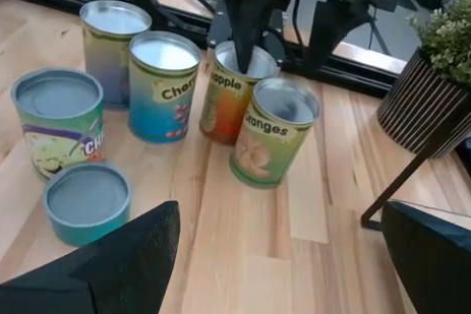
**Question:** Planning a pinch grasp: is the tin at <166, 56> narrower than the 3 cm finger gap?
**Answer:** no

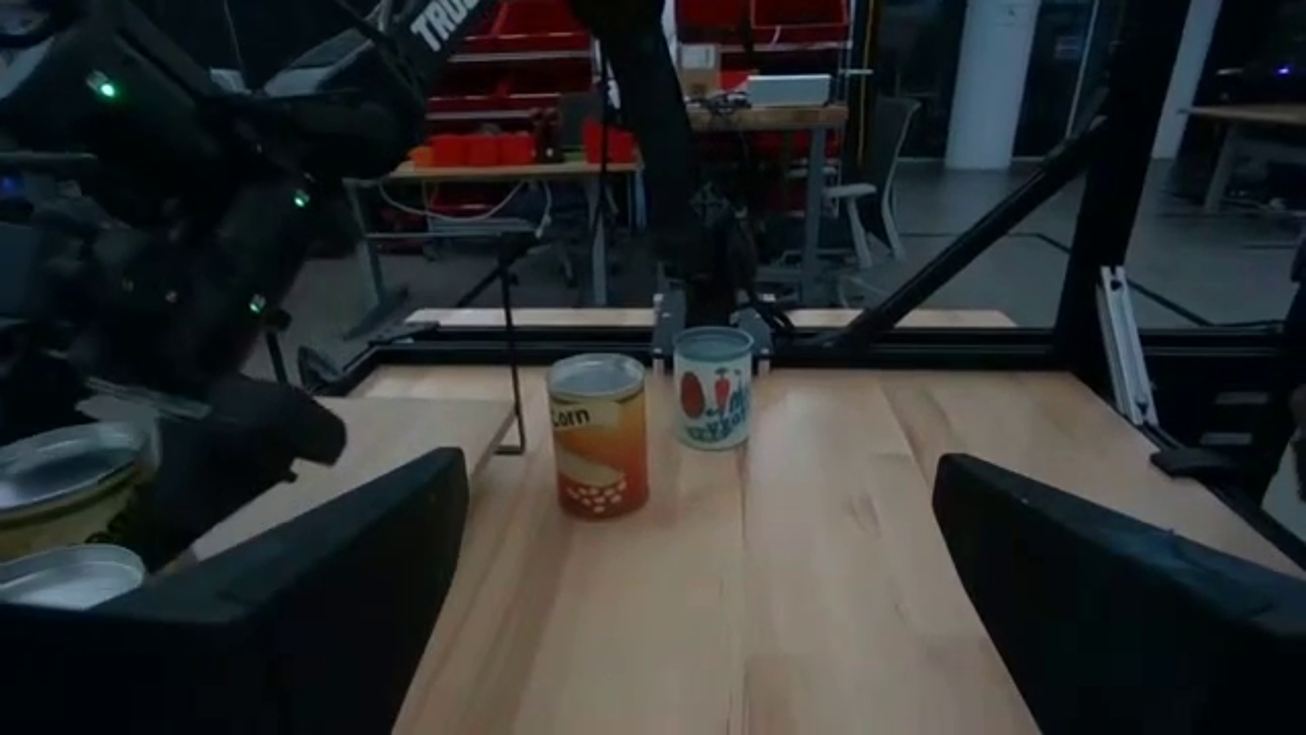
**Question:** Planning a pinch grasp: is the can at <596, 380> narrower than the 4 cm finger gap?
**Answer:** no

